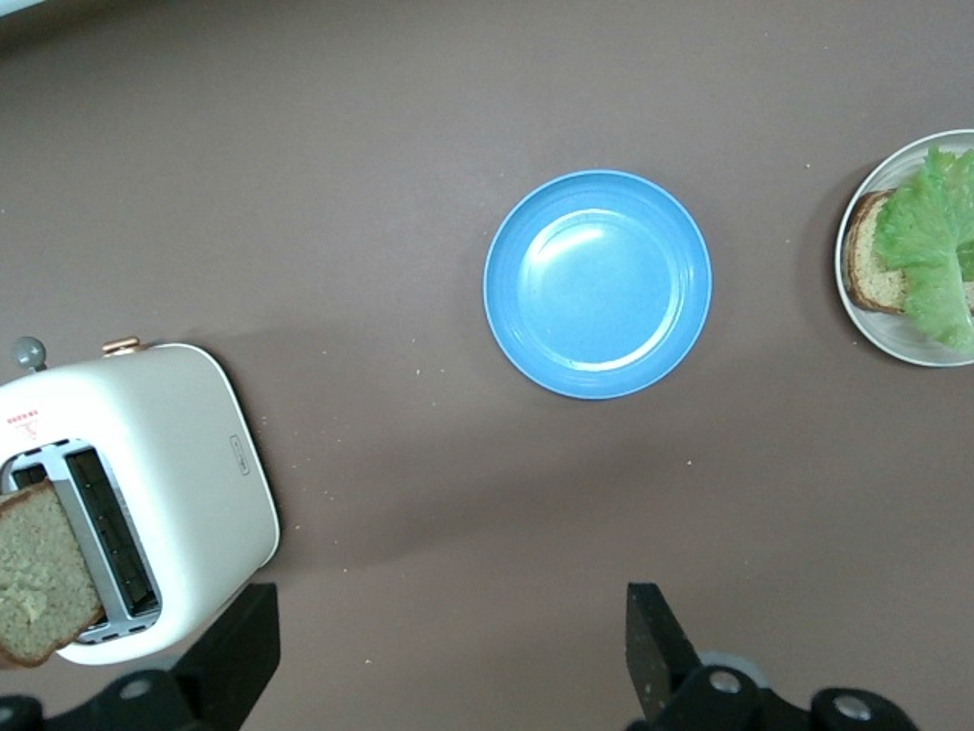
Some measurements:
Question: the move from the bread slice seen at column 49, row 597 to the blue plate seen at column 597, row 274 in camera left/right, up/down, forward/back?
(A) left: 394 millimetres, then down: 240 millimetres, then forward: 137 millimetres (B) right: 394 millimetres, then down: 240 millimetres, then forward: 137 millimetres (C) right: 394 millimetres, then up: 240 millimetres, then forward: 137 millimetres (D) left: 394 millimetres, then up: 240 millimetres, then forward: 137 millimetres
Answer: C

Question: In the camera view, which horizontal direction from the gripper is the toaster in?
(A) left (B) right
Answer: A

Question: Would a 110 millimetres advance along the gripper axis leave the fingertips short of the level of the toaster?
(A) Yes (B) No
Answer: A

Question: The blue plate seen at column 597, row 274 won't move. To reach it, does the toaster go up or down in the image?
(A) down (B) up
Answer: B

